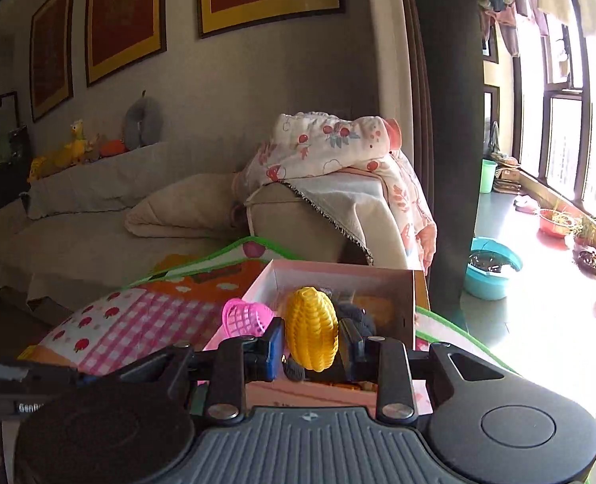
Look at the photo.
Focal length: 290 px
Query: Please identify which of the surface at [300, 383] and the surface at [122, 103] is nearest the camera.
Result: surface at [300, 383]
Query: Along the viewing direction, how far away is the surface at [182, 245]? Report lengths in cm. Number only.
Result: 81.8
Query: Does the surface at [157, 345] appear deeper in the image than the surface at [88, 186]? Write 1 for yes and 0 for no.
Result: 0
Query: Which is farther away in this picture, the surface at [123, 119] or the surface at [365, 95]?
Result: surface at [123, 119]
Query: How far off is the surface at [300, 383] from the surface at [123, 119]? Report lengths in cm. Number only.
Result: 182.1
